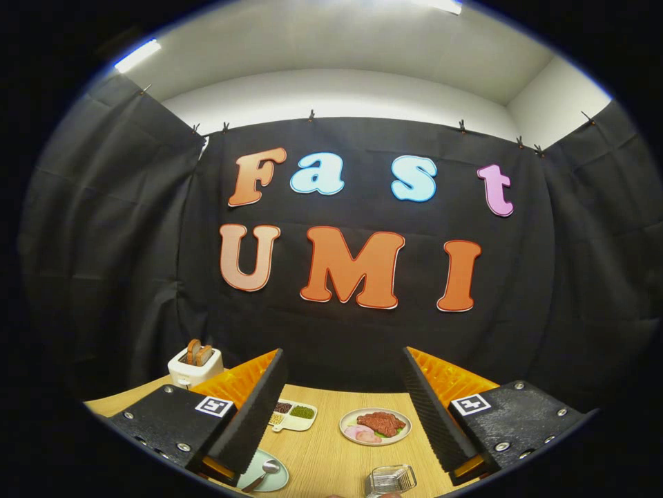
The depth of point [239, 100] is 115.1 cm.
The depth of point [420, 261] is 78.5 cm.
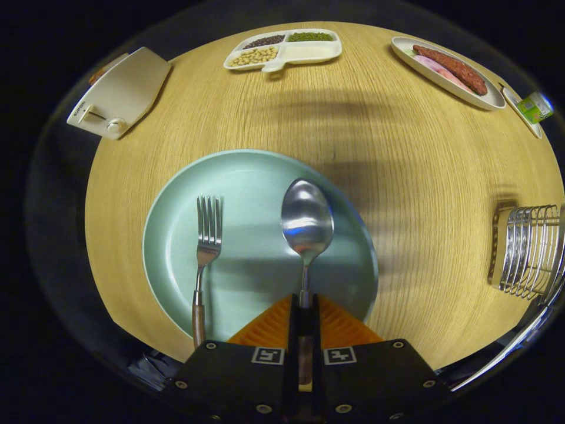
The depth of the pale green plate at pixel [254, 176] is 15.4 cm.
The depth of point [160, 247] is 16.0 cm.
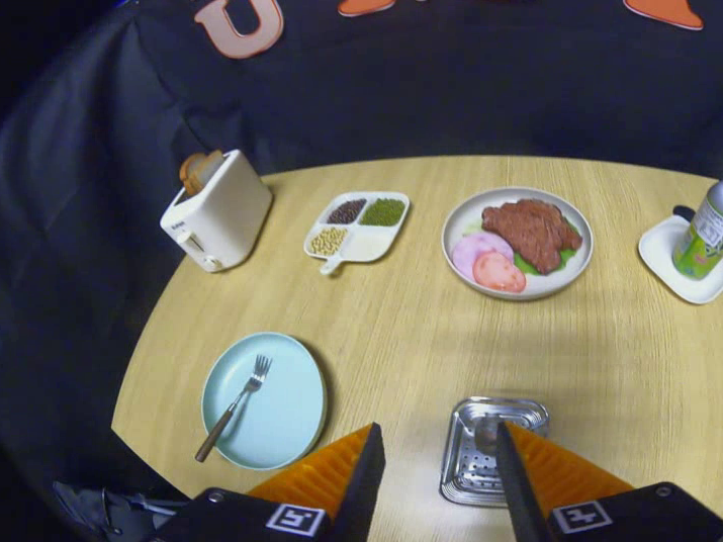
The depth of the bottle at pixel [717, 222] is 18.6 cm.
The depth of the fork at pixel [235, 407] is 38.5 cm.
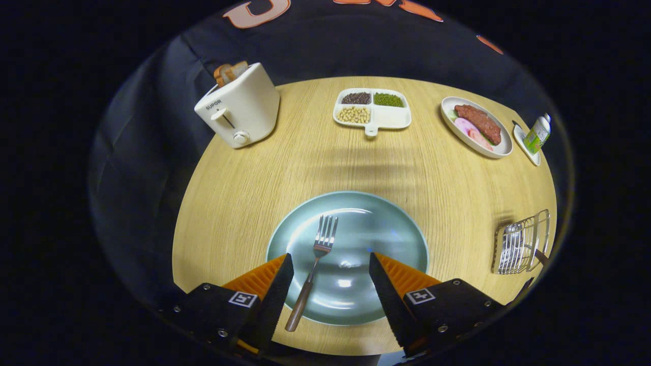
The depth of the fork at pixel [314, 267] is 19.5 cm.
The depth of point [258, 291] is 7.8 cm.
